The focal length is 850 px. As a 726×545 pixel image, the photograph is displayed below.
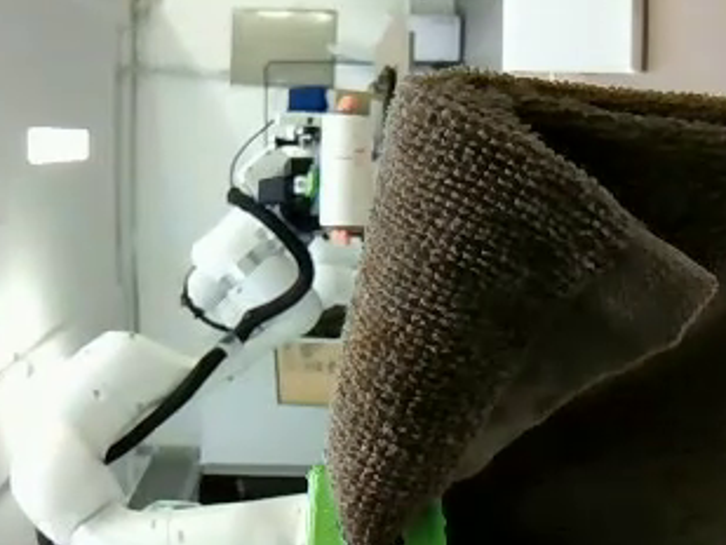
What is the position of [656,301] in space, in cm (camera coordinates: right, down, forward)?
(4.2, 0.4, 11.8)

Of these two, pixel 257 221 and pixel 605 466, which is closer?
pixel 605 466

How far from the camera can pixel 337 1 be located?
5.882 meters

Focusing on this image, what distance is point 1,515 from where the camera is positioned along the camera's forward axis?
3474 mm

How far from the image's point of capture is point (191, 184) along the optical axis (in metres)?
5.862

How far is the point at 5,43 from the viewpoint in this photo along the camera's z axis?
11.785ft

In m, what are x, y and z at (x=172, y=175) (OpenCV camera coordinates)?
(-1.317, -0.674, 5.835)

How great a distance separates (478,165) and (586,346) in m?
0.031

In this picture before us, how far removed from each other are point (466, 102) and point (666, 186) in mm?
34

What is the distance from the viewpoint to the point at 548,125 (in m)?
0.117

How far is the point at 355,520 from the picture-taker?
125mm

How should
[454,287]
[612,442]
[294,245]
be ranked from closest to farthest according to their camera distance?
[454,287] → [612,442] → [294,245]

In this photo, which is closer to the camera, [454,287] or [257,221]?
[454,287]

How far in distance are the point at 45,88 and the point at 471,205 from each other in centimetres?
446.9

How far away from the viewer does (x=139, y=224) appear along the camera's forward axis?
19.169ft

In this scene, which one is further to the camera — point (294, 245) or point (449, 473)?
point (294, 245)

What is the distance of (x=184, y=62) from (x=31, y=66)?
192.6 cm

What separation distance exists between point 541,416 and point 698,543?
0.058 metres

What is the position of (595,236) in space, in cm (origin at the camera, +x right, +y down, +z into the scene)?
(3.1, -0.5, 11.2)

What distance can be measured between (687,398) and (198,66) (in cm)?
595.1

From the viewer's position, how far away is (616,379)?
14.1 centimetres

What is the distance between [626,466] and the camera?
5.86 inches

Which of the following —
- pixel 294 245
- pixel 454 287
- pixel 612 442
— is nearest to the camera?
pixel 454 287
